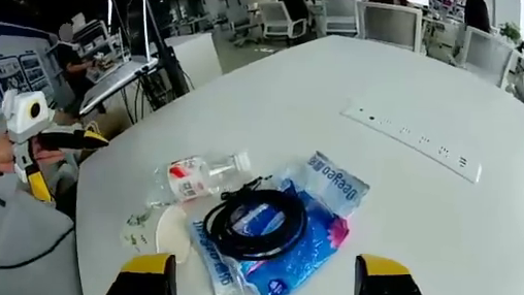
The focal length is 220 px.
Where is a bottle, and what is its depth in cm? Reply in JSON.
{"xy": [190, 177], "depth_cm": 28.3}
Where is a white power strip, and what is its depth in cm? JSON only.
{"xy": [437, 151], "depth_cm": 28.2}
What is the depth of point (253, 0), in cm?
400.9
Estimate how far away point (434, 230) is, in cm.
19.7
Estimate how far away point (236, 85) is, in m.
0.607
